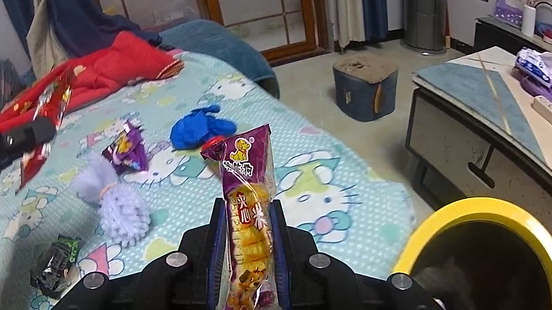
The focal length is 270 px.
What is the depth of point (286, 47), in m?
2.06
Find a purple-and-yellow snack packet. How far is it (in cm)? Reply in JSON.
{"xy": [250, 214], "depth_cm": 10.3}
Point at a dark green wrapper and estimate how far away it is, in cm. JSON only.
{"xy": [57, 262], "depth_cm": 19.7}
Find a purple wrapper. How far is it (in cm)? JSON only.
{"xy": [126, 147], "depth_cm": 29.6}
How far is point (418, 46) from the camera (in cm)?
180.7
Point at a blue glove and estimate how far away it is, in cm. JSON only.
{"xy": [201, 125], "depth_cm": 33.1}
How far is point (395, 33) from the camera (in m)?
2.03
